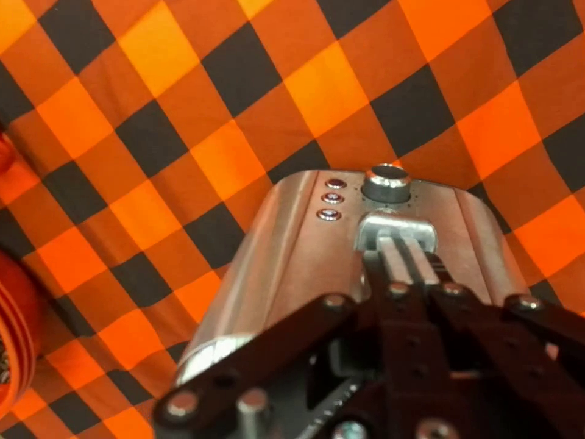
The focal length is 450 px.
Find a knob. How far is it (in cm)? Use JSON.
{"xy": [386, 183], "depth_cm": 21.8}
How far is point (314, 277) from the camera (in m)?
0.161
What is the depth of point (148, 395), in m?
0.392
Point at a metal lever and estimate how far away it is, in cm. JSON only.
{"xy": [396, 224], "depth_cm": 17.6}
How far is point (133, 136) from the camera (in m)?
0.305
